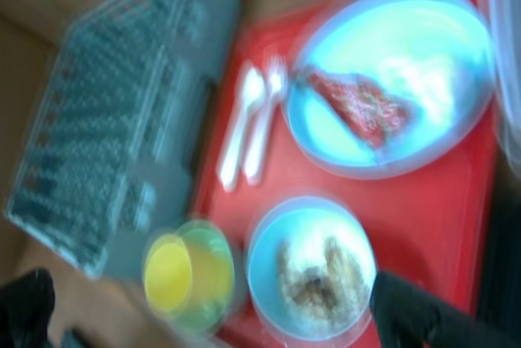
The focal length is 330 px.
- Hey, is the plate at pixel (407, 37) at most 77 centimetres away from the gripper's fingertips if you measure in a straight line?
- Yes.
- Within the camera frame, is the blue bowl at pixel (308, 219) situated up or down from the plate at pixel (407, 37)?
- Down.
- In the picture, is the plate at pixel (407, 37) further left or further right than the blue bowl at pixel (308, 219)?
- Right.
